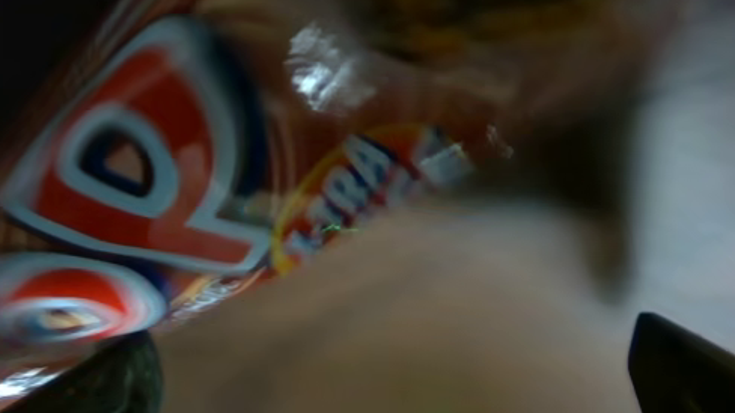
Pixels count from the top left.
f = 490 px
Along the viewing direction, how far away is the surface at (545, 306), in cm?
about 10 cm
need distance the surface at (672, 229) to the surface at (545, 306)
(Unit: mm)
about 29 mm
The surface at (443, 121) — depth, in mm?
about 74 mm
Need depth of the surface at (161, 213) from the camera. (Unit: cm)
about 8 cm
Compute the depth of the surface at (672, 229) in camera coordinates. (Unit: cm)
about 9 cm
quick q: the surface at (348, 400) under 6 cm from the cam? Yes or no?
no
